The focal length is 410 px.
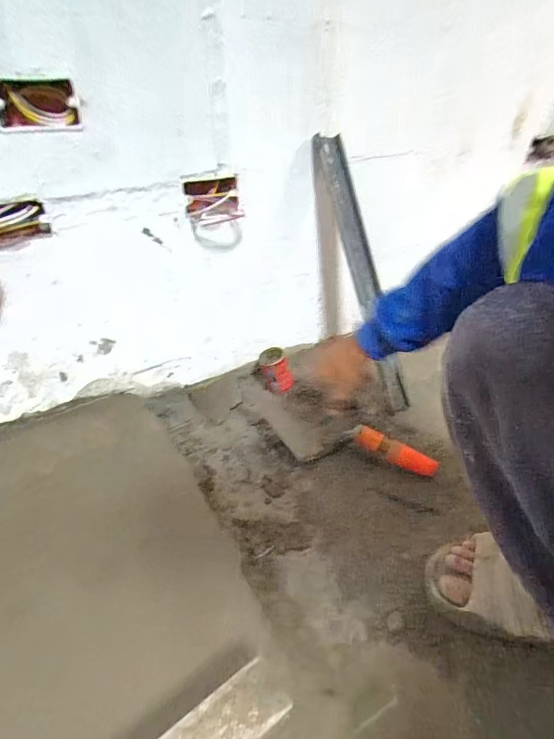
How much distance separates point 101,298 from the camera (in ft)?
2.328

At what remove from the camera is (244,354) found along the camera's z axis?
887 mm

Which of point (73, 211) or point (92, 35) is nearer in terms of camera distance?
point (73, 211)

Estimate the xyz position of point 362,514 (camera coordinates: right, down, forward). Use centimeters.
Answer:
(12.5, 21.3, 60.8)

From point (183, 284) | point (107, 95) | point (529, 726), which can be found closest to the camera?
point (529, 726)

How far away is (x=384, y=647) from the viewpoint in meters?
0.465

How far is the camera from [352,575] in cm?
53.9

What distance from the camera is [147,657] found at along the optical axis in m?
0.575

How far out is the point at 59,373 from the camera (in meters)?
0.725

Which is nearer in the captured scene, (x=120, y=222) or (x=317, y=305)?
(x=120, y=222)

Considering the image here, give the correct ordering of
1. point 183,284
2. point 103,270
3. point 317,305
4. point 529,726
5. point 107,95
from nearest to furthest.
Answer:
1. point 529,726
2. point 107,95
3. point 103,270
4. point 183,284
5. point 317,305

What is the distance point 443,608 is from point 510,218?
424mm

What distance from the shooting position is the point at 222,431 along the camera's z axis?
786 mm

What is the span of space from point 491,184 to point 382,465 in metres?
1.052

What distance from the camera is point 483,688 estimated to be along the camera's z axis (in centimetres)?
43.6

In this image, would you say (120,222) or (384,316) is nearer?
(384,316)

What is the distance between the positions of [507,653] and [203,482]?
0.430 metres

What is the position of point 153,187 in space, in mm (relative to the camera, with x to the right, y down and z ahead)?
(-202, -296, 676)

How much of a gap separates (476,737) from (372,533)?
0.741ft

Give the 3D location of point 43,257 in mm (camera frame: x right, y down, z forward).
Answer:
(-361, -173, 641)

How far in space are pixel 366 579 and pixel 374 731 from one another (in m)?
0.170

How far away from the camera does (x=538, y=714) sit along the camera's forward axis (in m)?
0.419

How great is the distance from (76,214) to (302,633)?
65.8cm
